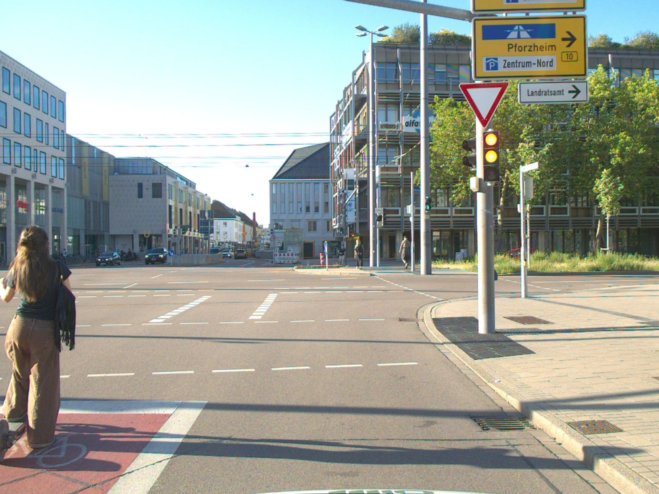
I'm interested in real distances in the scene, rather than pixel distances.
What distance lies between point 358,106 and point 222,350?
2553 inches

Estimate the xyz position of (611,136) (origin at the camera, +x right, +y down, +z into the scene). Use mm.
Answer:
(28901, -10837, 67513)

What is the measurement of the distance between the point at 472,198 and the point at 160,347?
60.7 meters

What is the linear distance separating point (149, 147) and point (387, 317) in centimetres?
2622

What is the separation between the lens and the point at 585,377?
23.9ft

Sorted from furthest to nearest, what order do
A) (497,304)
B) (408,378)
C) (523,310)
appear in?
1. (497,304)
2. (523,310)
3. (408,378)

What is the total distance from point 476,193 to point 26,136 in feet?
163

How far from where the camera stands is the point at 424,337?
10.9 metres

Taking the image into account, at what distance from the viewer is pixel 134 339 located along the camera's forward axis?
10.6 meters

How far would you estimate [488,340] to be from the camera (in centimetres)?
1039

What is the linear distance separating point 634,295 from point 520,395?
12.8 metres

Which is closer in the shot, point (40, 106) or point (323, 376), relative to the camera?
point (323, 376)

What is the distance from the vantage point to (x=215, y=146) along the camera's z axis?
36.6m

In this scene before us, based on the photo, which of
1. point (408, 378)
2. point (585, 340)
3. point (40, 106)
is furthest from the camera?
point (40, 106)

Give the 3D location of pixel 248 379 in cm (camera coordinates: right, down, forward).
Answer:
(-90, 142, 749)

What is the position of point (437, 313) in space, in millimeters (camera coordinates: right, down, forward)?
(2342, 1379, 14350)

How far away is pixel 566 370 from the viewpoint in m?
7.80

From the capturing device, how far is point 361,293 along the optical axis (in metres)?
20.0

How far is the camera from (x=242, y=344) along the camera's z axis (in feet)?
33.2

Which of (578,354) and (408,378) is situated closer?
(408,378)

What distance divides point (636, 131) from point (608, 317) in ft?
164

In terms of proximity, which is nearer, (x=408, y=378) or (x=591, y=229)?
(x=408, y=378)

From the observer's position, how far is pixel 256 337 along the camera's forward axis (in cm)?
1075
